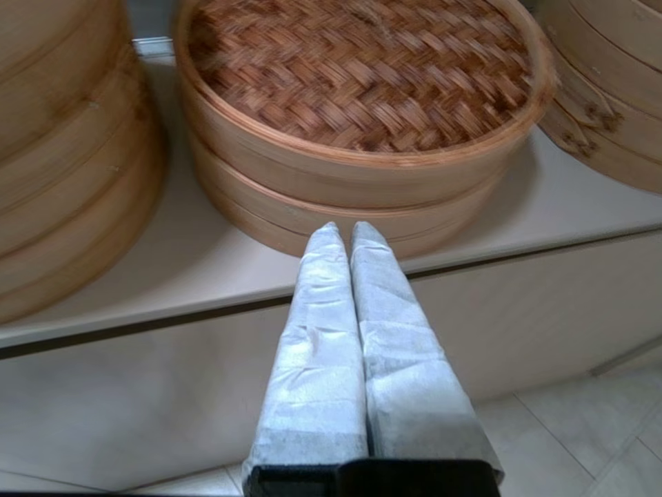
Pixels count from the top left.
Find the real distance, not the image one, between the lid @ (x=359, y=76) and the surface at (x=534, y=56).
approx. 13.5 cm
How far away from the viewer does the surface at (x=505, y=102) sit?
approx. 32.2 cm
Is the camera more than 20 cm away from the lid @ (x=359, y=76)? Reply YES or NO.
YES
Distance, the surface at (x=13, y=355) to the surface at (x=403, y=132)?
approx. 32.3 cm
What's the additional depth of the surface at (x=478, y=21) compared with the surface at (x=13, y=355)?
approx. 5.2 cm
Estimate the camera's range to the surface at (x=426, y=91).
approx. 32.0 cm
